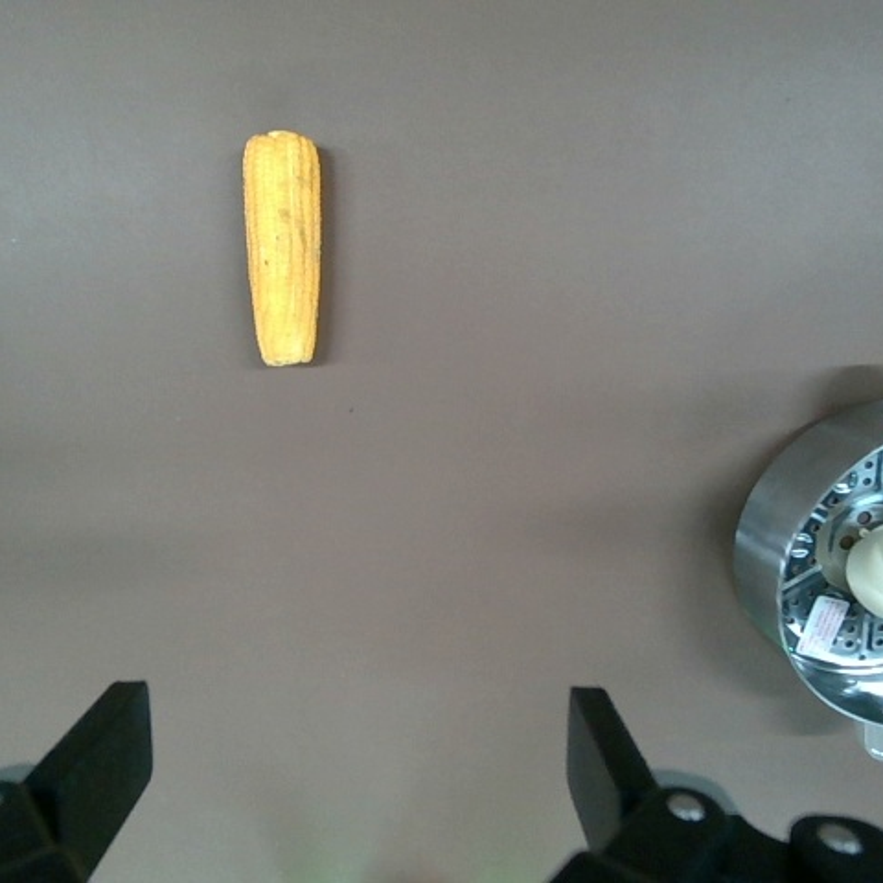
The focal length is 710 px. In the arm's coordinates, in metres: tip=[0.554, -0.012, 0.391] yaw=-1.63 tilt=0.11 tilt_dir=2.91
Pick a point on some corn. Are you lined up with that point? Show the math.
Corn: at (284, 179)
Where the gripper would land: (403, 409)
Offset right in the image ~ -0.076 m
Offset up in the image ~ 0.162 m
Image right, in the arm's axes = (cos(yaw), sin(yaw)) = (cos(-1.63), sin(-1.63)) = (-0.059, -0.998)
Image up, in the arm's axes = (-sin(yaw), cos(yaw)) = (0.998, -0.059)
Move = offset right * image right + offset up * image up = -0.076 * (-0.059, -0.998) + 0.162 * (0.998, -0.059) = (0.166, 0.066) m
Target = tip + move = (0.554, -0.012) + (0.166, 0.066) = (0.720, 0.054) m
Distance to move = sqrt(0.166**2 + 0.066**2) = 0.179 m
Lined up (within 0.02 m)? 0.179 >= 0.02, so no
